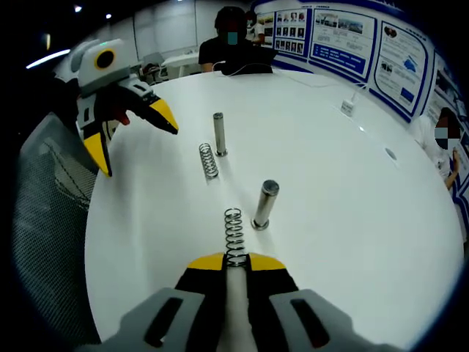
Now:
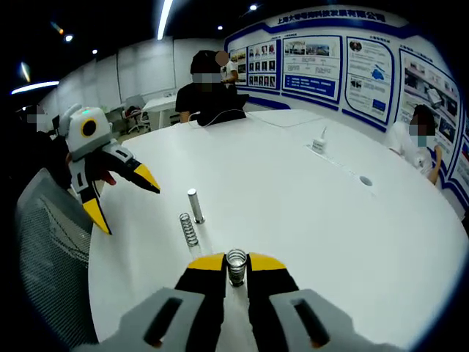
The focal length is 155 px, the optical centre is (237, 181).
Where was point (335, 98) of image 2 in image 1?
[363, 76]
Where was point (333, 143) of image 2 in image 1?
[360, 111]
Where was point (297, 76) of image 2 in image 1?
[326, 47]
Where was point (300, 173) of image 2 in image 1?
[329, 127]
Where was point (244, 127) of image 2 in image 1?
[270, 81]
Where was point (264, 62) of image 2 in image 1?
[293, 28]
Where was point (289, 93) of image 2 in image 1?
[317, 62]
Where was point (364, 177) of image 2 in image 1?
[389, 150]
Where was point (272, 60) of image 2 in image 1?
[301, 27]
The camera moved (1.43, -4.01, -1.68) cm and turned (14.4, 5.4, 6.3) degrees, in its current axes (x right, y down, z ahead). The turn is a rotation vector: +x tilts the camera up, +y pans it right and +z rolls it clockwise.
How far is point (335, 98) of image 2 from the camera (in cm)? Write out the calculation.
Match in image 1: (363, 76)
Lens distortion: too large to triangulate
Depth by eye ≈ 159.7 cm
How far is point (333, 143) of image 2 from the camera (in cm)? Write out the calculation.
Match in image 1: (360, 111)
Lens distortion: too large to triangulate
Depth by eye ≈ 47.1 cm
